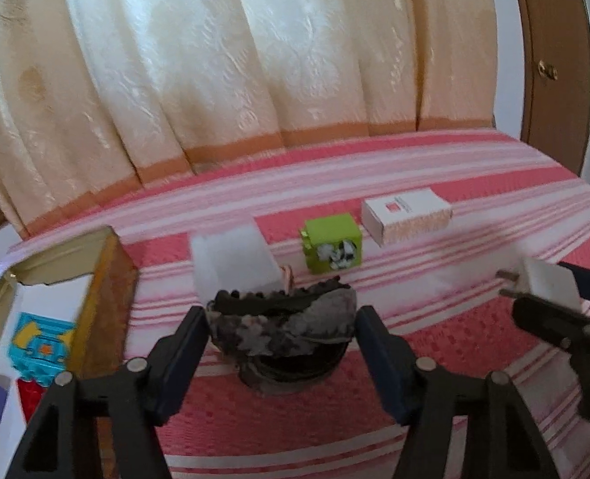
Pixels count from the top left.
Compute the depth of point (83, 290) in camera coordinates. [millimetres] Digits only.
211
Tell me the distance from the viewpoint to point (105, 239). [millimetres] Digits only.
187
Depth estimate for point (328, 250), please. [millimetres] Digits only.
196
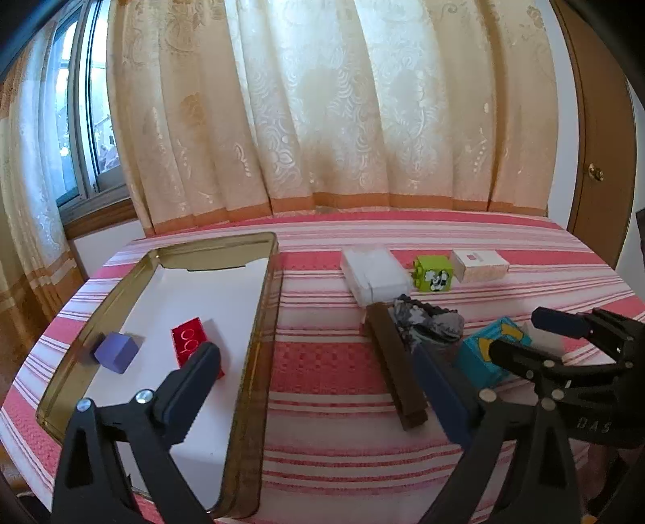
Compute the depth of point (476, 238) in camera coordinates. [millimetres] Digits only.
365
Tell me the distance from the viewpoint to point (157, 373). [millimetres] Digits only.
180
Depth estimate for point (274, 227), please. [millimetres] Digits only.
453
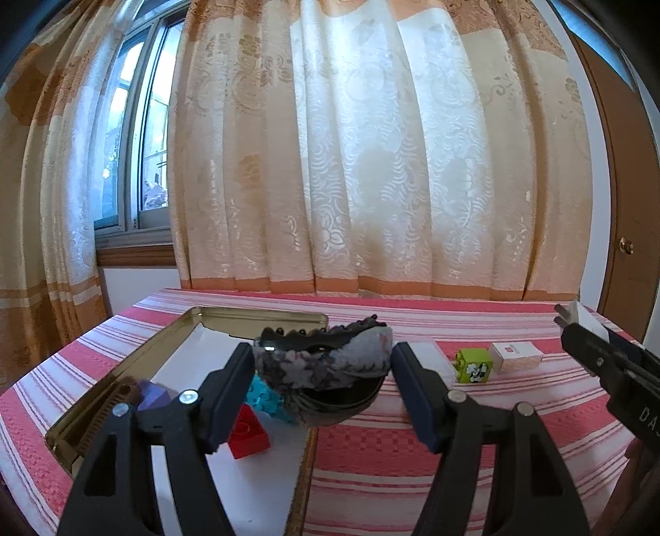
Compute the depth of point (341, 483) in camera coordinates. [millimetres] Digits only.
143
Tell me the distance from the viewpoint to point (498, 385). [millimetres] Digits only.
230
Depth estimate for point (468, 380), please. [millimetres] Digits only.
242
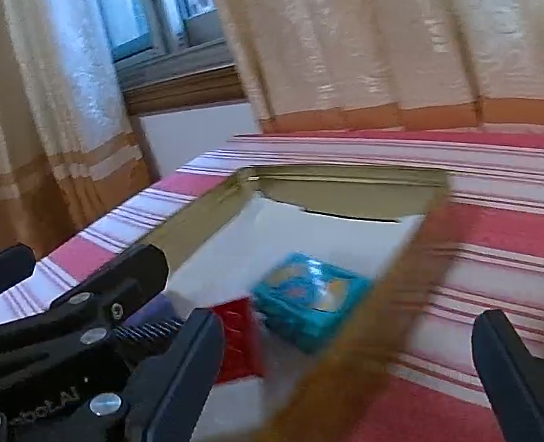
Compute the depth of point (222, 58) in camera coordinates. [millimetres] Digits only.
759
Tell me the distance from the viewpoint to point (296, 337). [millimetres] Digits only.
225
Depth estimate for point (336, 366), please. [millimetres] Digits only.
172
